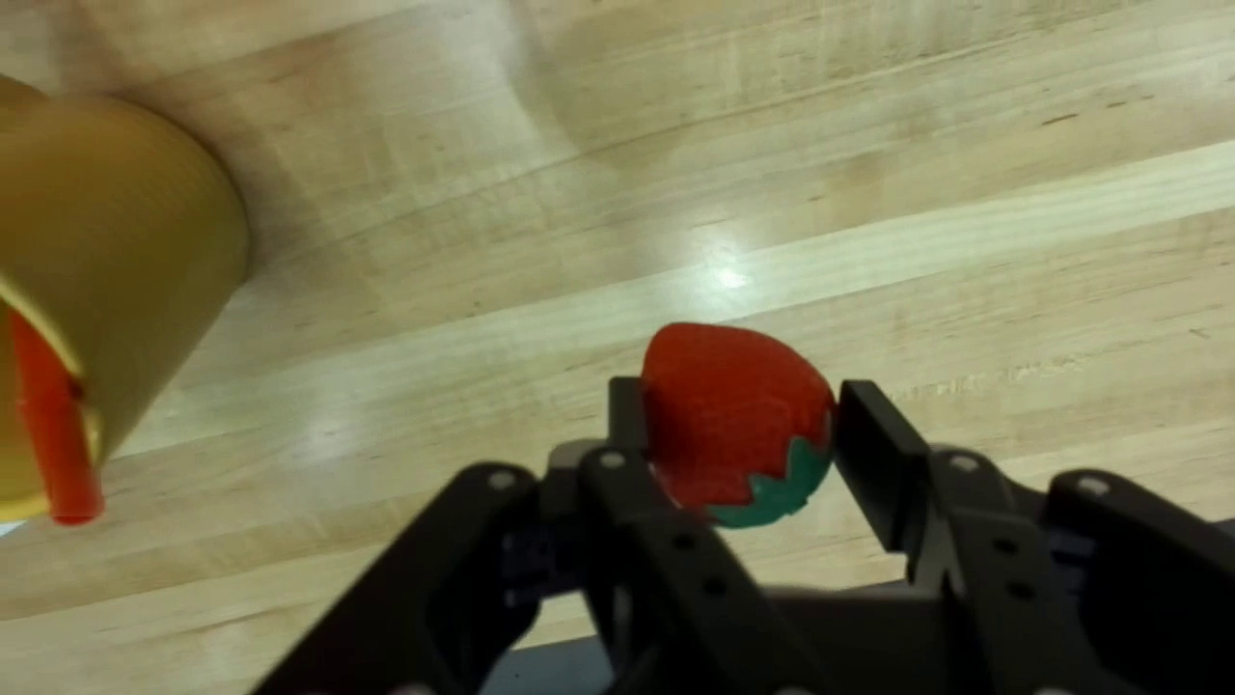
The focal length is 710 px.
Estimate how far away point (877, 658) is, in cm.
8.4
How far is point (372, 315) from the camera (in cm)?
27.1
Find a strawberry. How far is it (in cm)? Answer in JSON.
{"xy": [725, 404], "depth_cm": 14.7}
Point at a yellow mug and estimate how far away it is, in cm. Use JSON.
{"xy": [125, 211], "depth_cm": 18.7}
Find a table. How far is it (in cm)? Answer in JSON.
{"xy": [579, 223], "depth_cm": 25.4}
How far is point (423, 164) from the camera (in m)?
0.240
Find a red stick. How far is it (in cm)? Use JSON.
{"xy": [56, 434], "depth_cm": 15.1}
